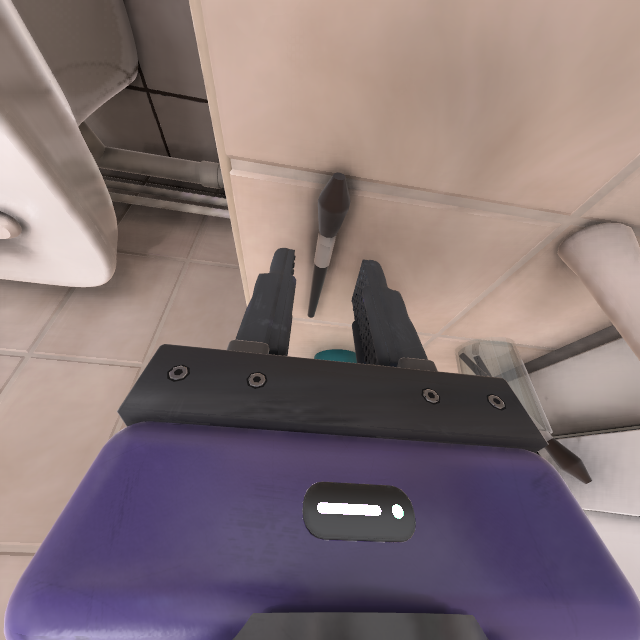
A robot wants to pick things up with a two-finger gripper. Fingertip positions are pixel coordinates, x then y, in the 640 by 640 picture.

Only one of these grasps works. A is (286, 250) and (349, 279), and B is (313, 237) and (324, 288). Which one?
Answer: A

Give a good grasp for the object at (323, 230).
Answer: [[297, 260], [341, 267]]

